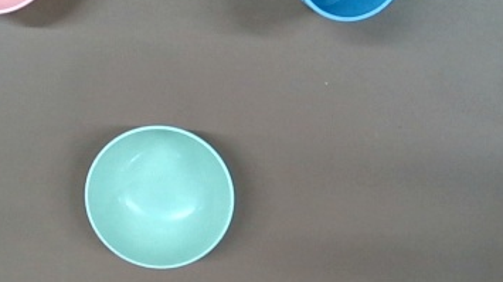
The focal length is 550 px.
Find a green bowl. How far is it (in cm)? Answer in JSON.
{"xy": [160, 190], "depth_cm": 54.1}
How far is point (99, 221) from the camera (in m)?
0.51
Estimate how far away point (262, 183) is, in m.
0.55
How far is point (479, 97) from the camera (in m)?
0.52
